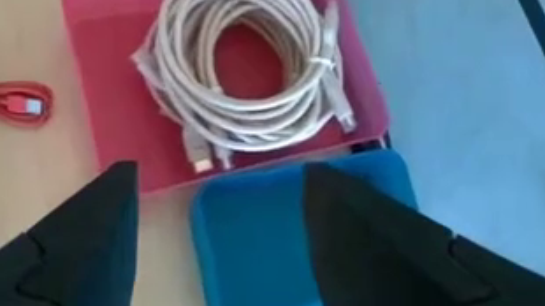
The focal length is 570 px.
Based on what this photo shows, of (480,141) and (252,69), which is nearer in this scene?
(252,69)

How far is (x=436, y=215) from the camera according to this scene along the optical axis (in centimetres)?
160.6

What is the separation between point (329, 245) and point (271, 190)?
422 mm

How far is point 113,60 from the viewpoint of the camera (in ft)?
1.64

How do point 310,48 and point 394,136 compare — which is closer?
point 310,48

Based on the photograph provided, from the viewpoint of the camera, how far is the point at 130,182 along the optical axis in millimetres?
95

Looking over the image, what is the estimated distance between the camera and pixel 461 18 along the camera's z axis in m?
1.79

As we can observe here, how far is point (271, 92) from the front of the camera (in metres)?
0.54

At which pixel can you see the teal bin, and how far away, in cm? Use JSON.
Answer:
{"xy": [290, 254], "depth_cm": 52.6}

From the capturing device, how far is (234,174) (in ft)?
1.50

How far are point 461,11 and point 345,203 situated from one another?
1.84 metres

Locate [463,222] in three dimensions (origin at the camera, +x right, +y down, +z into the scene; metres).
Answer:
(0.487, 0.175, 1.631)

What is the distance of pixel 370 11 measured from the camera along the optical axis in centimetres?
166.8

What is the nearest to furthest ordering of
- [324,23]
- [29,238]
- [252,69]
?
1. [29,238]
2. [324,23]
3. [252,69]

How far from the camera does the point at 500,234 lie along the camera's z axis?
1666 millimetres

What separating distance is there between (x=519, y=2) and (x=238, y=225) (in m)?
1.68

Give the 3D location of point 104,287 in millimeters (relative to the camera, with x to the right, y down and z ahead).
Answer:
(-22, 18, 76)

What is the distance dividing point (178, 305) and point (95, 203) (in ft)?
1.39
